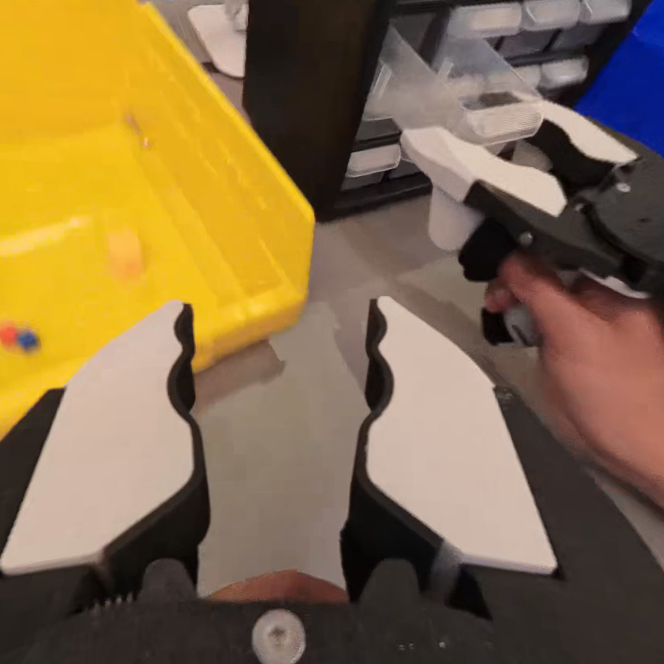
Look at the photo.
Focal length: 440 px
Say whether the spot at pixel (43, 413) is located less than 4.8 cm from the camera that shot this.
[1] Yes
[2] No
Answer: [2]
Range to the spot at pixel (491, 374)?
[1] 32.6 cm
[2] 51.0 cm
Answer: [1]
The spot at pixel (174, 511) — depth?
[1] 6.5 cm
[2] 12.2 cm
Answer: [1]
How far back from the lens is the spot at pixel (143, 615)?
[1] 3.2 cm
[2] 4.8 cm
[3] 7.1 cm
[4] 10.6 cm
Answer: [2]
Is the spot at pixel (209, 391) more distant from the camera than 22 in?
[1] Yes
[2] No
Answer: [2]
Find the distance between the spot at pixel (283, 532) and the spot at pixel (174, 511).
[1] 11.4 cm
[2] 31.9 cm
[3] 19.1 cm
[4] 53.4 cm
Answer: [3]
